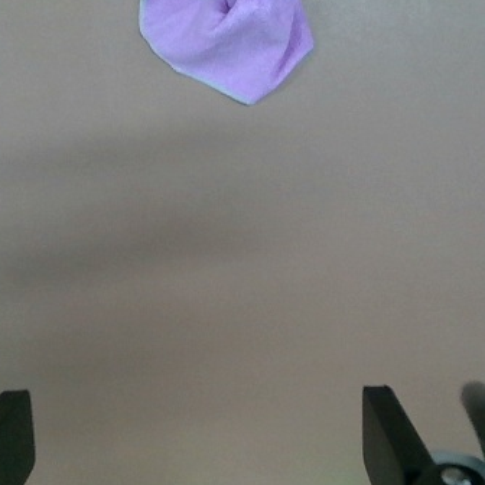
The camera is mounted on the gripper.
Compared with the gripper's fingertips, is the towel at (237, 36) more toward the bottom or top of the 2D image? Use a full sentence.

The towel at (237, 36) is closer to the top edge than the gripper's fingertips.

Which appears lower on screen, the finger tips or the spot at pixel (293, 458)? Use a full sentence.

In the 2D image, the spot at pixel (293, 458) appears lower than the finger tips.

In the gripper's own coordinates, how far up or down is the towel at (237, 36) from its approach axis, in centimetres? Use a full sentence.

The up/down offset of the towel at (237, 36) from the tool axis, in the gripper's own frame, is 16.5cm up.

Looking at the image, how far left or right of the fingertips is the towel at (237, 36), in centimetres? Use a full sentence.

The sideways correction needed to align the end effector with the towel at (237, 36) is 1.6cm right.

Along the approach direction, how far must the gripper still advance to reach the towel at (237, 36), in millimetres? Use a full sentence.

The approach-axis offset between the TCP and the towel at (237, 36) is 408mm.

